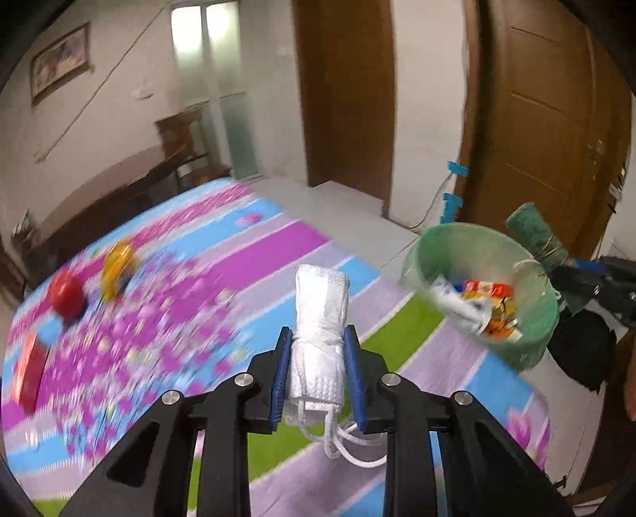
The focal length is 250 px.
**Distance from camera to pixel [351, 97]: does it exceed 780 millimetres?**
yes

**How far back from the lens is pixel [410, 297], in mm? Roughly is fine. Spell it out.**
two hundred fifty-seven millimetres

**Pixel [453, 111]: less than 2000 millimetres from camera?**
yes

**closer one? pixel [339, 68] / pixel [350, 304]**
pixel [350, 304]

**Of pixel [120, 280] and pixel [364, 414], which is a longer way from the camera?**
pixel [120, 280]

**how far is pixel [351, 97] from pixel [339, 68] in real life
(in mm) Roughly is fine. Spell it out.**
two hundred seventy-nine millimetres

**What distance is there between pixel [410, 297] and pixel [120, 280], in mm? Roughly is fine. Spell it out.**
four hundred millimetres

